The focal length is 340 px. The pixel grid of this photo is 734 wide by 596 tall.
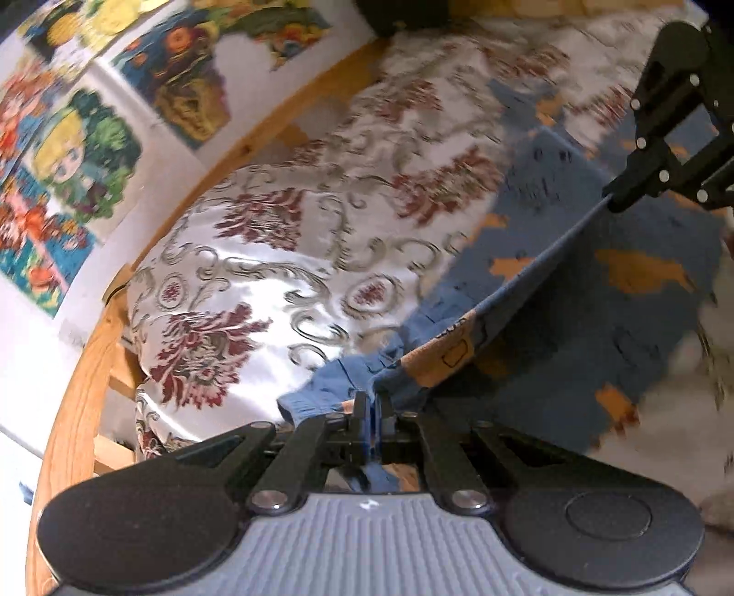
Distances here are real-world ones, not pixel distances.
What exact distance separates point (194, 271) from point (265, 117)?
1.542ft

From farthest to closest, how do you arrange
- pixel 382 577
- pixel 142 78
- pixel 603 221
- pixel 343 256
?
pixel 142 78
pixel 343 256
pixel 603 221
pixel 382 577

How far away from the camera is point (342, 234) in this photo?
1.606 feet

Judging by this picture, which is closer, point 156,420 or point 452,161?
point 156,420

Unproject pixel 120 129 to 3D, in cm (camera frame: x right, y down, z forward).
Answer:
(-59.0, -44.9, 54.6)

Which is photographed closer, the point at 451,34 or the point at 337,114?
the point at 451,34

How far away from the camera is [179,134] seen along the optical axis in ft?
2.078

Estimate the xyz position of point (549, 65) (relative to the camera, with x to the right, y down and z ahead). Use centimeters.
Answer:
(32.3, -45.7, 42.0)

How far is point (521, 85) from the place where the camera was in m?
0.445

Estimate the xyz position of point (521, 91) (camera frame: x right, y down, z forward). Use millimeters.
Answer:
(257, -387, 440)

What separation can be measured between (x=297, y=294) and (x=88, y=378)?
320 mm

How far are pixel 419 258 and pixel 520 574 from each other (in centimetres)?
35.9

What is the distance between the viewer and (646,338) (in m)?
0.173

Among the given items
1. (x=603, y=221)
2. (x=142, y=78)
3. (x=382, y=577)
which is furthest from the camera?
(x=142, y=78)

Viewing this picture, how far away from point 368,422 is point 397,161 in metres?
0.498

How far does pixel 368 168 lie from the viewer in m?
0.503

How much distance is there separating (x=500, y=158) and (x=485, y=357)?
303 mm

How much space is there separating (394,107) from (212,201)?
396 mm

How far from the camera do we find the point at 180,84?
0.581 meters

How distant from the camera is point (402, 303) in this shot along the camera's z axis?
33.6cm

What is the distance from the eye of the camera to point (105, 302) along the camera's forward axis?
23.26 inches

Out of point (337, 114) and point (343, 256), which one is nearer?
point (343, 256)

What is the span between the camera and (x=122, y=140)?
0.560 metres
